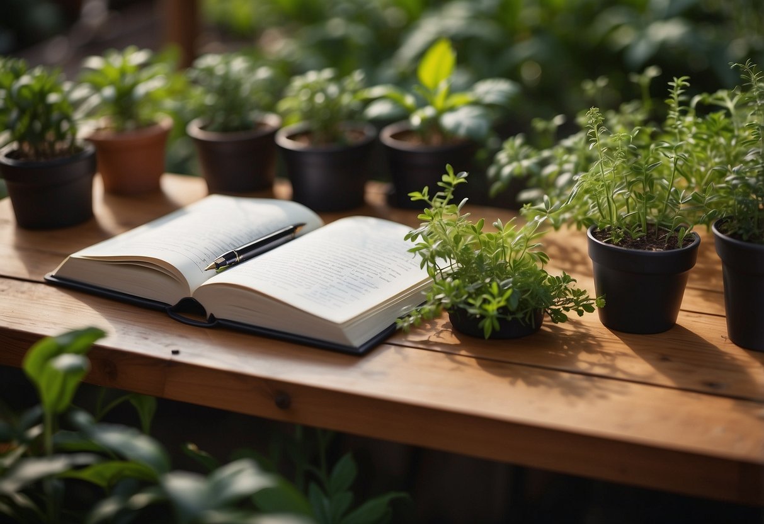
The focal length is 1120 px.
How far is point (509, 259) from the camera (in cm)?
110.1
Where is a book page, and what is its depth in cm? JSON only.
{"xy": [200, 236], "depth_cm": 122.0}
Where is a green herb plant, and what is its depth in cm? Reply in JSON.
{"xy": [487, 266], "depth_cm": 108.5}
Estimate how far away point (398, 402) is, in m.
0.998
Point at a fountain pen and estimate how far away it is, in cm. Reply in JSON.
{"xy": [255, 247], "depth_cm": 121.7}
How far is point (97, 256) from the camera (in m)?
1.192
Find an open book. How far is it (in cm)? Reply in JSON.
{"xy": [262, 286], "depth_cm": 109.2}
